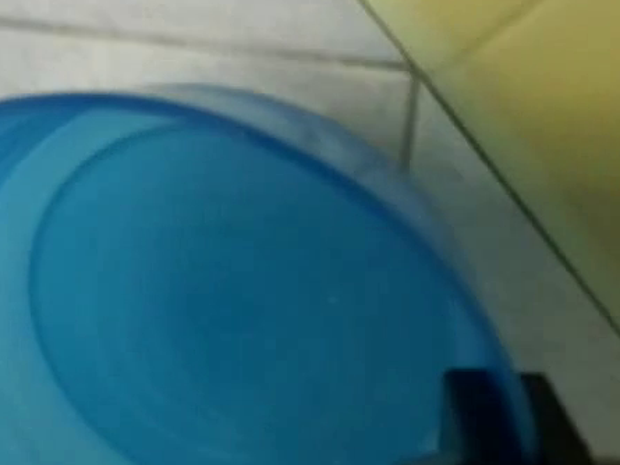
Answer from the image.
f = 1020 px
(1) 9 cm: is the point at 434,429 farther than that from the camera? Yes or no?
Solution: Yes
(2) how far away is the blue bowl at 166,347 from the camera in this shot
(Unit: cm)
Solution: 19.7 cm
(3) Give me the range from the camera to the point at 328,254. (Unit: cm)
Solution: 18.1 cm
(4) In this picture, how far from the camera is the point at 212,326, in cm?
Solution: 19.3 cm
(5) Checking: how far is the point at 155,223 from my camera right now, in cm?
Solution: 18.6 cm
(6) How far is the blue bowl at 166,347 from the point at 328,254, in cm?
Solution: 3.9 cm
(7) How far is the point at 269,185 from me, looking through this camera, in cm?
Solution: 17.8 cm
